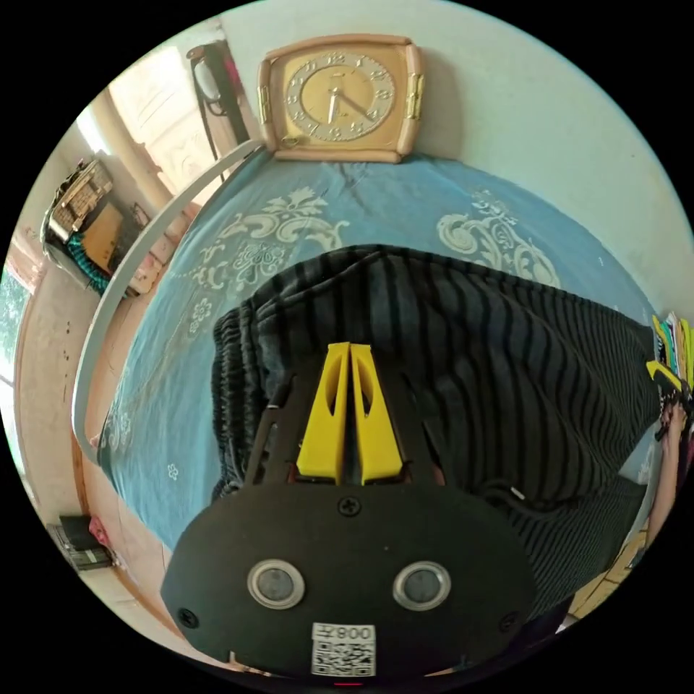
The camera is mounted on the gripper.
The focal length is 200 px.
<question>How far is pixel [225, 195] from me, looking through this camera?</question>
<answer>37.2 centimeters.</answer>
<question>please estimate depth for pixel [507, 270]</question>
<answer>26.5 centimeters.</answer>
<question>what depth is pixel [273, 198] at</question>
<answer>35.4 centimeters.</answer>
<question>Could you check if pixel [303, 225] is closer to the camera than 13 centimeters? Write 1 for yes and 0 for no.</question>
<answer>0</answer>
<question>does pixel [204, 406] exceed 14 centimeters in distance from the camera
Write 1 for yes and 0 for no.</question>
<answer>1</answer>
